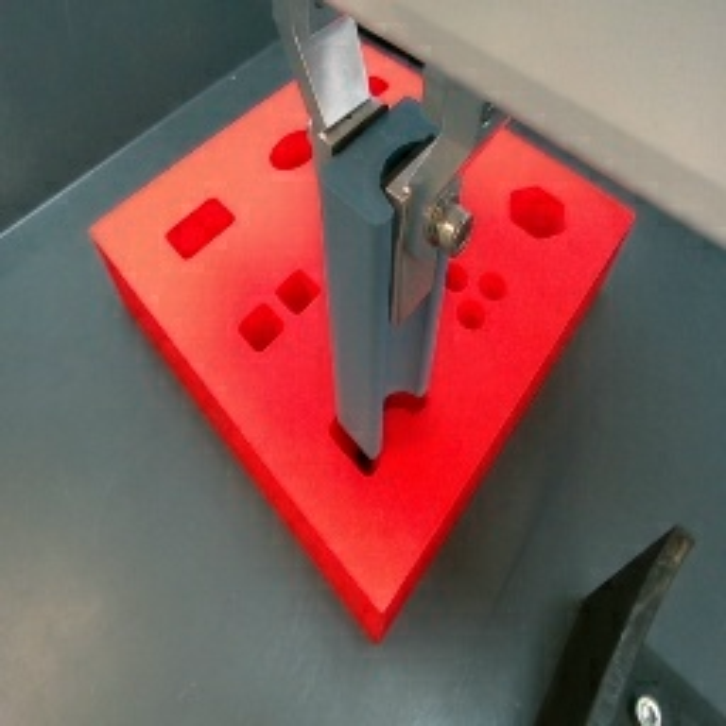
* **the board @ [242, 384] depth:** 20.6 cm
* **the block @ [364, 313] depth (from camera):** 13.9 cm
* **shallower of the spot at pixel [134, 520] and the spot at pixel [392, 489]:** the spot at pixel [392, 489]
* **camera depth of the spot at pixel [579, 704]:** 15.3 cm
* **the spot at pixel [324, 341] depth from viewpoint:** 21.7 cm
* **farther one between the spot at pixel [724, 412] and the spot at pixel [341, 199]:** the spot at pixel [724, 412]
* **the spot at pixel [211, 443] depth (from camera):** 24.8 cm
